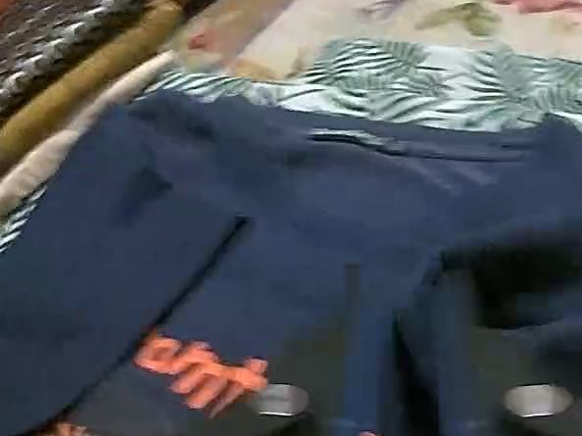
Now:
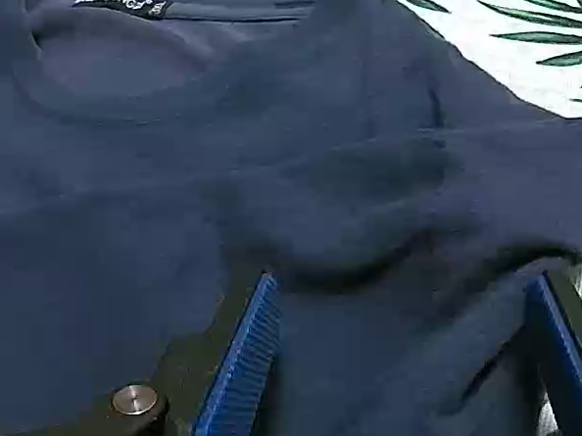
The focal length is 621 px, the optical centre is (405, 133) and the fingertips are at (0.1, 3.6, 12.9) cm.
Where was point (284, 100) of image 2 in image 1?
[512, 231]
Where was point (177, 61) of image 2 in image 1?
[420, 195]
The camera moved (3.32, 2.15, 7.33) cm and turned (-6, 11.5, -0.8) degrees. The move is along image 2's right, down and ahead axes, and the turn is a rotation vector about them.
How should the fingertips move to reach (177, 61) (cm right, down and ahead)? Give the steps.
Same point in image 1: (420, 195)
Lens distortion: too large to triangulate
Estimated depth: about 19.7 cm
Right of the camera: about -7.6 cm
Down from the camera: about -2.4 cm
From the fingertips = (right, down, depth) - fingertips = (-7.6, -2.4, 19.7) - (0.1, 3.6, 12.9) = (-7.7, -6.0, 6.8) cm
Between the fingers? no
